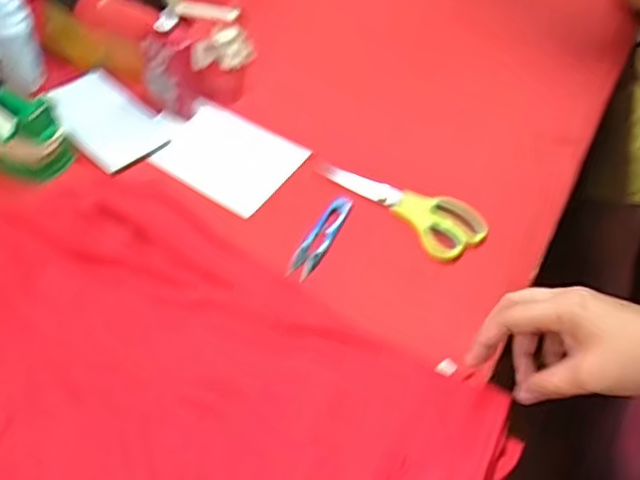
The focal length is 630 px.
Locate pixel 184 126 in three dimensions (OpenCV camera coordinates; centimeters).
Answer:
(-14.8, -12.4, 68.4)

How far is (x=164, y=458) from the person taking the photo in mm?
463

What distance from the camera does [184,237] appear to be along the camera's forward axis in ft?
1.914

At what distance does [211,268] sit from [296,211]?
11.7cm

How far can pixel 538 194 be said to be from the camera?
87.1 cm

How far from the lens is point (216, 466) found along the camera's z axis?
460mm

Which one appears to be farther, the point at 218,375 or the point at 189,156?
the point at 189,156

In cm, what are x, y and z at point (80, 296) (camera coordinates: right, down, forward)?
(-20.2, 4.8, 52.9)

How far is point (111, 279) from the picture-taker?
540 millimetres

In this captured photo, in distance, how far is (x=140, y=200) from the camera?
0.599 meters

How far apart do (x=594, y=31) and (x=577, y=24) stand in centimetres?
2.9

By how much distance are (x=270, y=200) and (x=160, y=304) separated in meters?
0.171

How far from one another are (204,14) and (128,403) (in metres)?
0.427

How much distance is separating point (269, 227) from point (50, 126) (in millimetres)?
233

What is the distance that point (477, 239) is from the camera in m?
0.645

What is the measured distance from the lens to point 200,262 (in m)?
0.571

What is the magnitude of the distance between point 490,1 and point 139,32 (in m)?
0.621

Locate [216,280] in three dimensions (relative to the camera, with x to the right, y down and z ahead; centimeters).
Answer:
(-9.3, 3.6, 56.4)

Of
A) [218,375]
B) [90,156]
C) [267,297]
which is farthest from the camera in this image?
[90,156]

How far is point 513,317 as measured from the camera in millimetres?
478

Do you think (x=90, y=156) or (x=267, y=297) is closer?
(x=267, y=297)

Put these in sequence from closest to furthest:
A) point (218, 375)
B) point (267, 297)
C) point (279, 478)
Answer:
point (279, 478) < point (218, 375) < point (267, 297)
